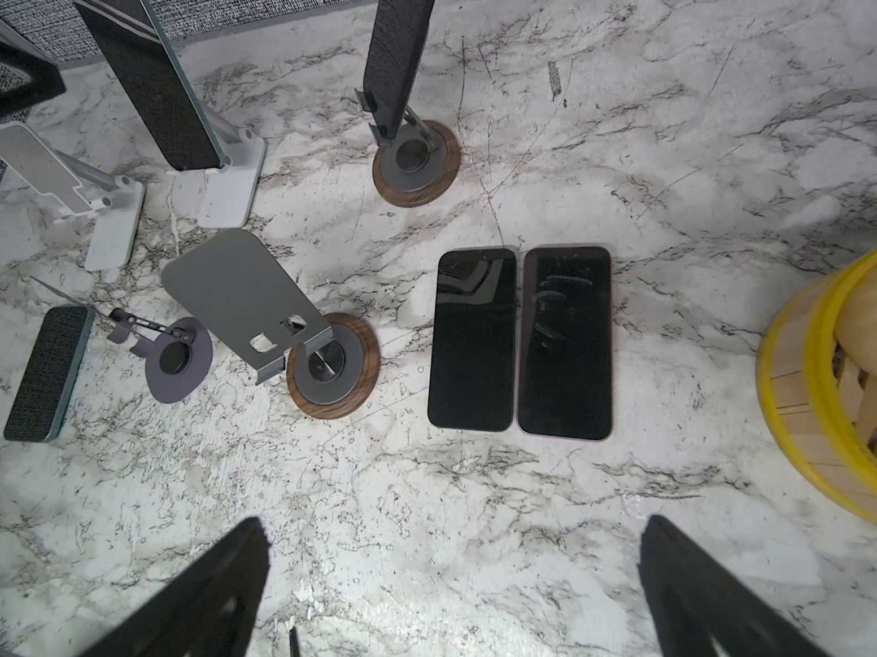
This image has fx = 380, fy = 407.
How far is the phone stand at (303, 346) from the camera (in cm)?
27.8
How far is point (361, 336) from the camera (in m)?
0.35
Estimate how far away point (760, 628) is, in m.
0.06
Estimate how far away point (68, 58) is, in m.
0.65
